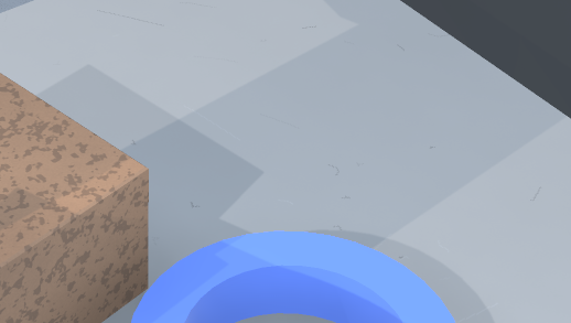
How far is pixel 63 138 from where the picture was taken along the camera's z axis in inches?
19.14

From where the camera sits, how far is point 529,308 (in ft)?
1.712

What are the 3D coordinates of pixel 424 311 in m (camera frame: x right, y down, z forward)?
(0.047, 0.050, 0.484)

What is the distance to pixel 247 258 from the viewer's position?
49.7cm

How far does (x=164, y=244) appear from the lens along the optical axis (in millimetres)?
534

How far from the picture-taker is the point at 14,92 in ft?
1.651

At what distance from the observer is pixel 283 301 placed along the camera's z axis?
508mm

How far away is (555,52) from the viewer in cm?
82.6

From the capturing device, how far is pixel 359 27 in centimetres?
64.7

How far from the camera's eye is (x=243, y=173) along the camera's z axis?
56.7 cm
